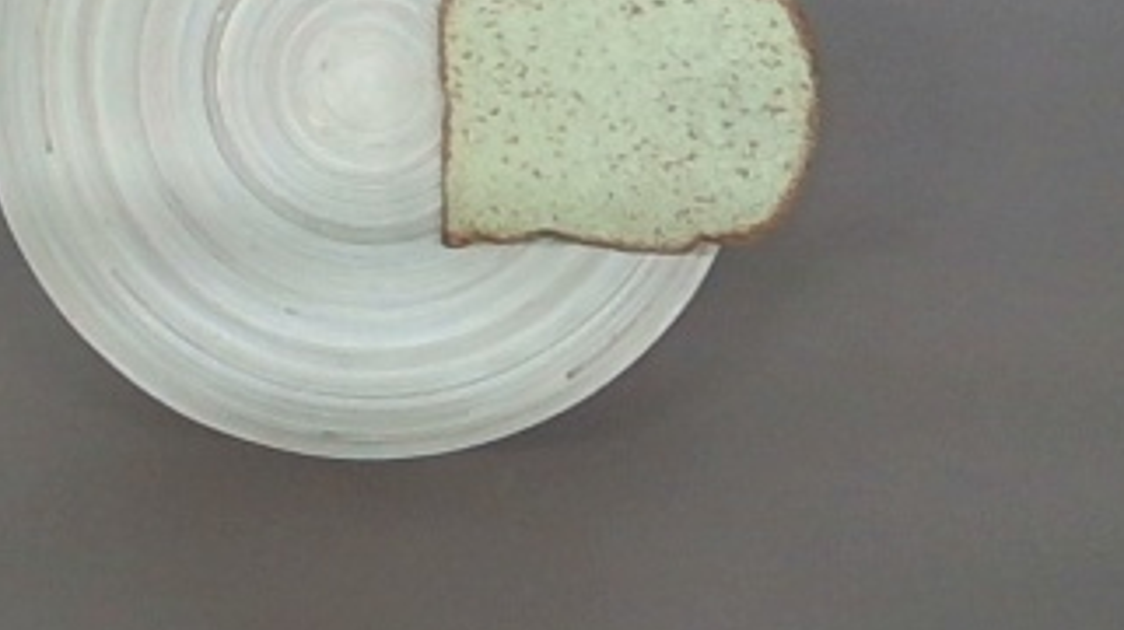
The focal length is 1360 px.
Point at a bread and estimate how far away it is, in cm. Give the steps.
Position in the image: (625, 106)
Endpoints: (441, 98), (816, 111)
Size in pixels = sqrt((816 - 441)^2 + (111 - 98)^2) = 375 px
True size: about 14.2 cm
Distance = focal length * true size / size in pixels = 1360 * 14.2 / 375 = 51.5 cm
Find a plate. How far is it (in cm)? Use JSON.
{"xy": [232, 138], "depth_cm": 55.5}
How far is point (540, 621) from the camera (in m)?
0.610
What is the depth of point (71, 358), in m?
0.586
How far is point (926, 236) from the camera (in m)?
0.570
